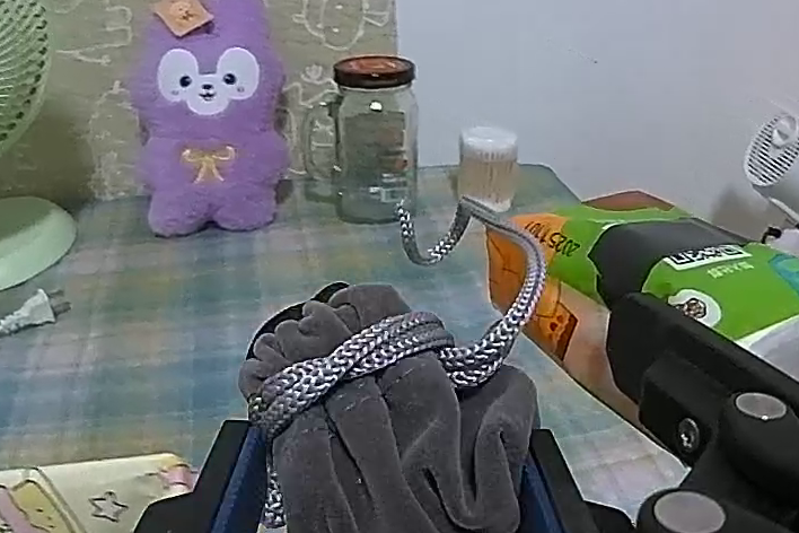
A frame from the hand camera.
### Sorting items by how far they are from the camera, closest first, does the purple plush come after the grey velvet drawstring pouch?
yes

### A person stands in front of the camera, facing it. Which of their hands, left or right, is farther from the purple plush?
left

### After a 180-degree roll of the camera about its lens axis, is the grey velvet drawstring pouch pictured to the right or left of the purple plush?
left

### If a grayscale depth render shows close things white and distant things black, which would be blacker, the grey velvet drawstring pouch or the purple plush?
the purple plush

